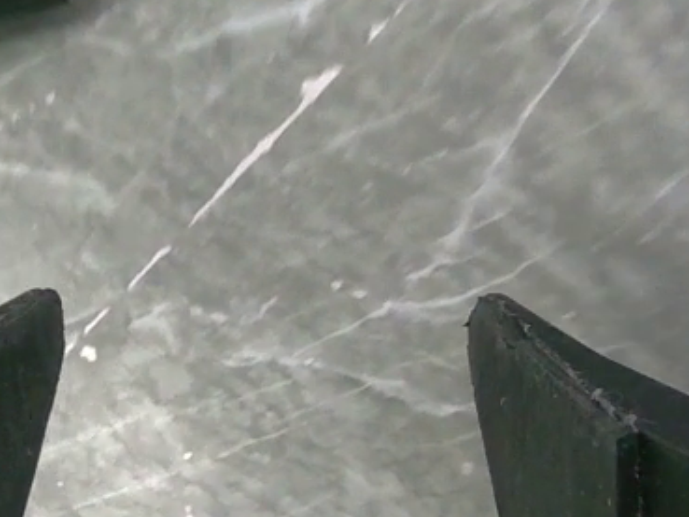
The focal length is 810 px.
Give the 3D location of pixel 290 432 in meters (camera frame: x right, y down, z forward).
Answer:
(-0.024, 0.075, 0.358)

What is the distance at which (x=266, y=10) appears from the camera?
0.379m

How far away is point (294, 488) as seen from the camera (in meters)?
0.355

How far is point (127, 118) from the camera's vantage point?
1.267 ft

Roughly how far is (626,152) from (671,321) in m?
0.072

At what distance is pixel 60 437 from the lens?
0.376 m

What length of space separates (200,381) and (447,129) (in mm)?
158

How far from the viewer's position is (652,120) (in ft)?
1.126

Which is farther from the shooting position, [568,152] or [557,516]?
[568,152]

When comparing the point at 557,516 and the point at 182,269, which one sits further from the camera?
the point at 182,269

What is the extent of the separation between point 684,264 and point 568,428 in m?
0.266

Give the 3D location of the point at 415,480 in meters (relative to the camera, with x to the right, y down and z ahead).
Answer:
(0.029, 0.092, 0.347)

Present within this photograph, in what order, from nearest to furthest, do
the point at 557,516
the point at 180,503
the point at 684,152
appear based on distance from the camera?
1. the point at 557,516
2. the point at 684,152
3. the point at 180,503

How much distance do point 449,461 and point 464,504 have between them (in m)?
0.018

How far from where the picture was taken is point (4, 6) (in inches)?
14.76

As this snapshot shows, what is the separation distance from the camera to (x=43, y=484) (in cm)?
37.6

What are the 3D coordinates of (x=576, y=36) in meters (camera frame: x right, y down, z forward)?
(0.100, -0.097, 0.352)

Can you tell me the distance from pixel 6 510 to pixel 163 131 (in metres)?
0.284

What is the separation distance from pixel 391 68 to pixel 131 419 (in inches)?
7.84

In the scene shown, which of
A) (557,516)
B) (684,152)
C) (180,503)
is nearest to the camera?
(557,516)

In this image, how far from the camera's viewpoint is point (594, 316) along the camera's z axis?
1.116ft

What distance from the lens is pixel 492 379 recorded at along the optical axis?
0.432ft
